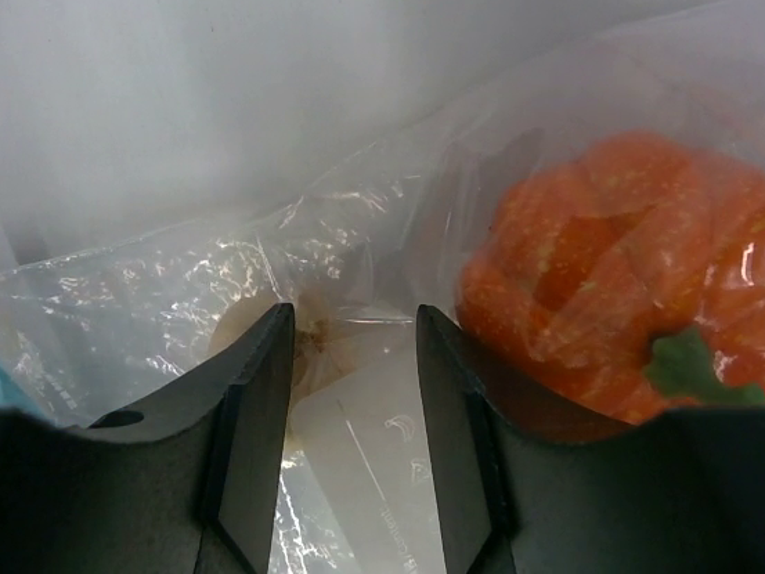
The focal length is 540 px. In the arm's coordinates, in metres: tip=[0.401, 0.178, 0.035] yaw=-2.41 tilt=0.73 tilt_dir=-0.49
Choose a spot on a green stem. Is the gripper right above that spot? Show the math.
Green stem: at (686, 364)
Where the gripper would land: (367, 303)
Gap right in the image: about 0.074 m
Gap up in the image: about 0.006 m (as if seen from straight overhead; perspective puts the point's pixel below the landing spot)
Image right, in the arm's axes = (cos(yaw), sin(yaw)) = (cos(-2.41), sin(-2.41)) = (-0.744, -0.668)
Image up, in the arm's axes = (-sin(yaw), cos(yaw)) = (0.668, -0.744)
Move = gap right * image right + gap up * image up = 0.074 * (-0.744, -0.668) + 0.006 * (0.668, -0.744) = (-0.051, -0.054) m
New position = tip + move = (0.401, 0.178) + (-0.051, -0.054) = (0.350, 0.124) m
Distance to move = sqrt((-0.051)^2 + (-0.054)^2) = 0.074 m
Lined up (within 0.02 m)? 0.074 >= 0.02, so no
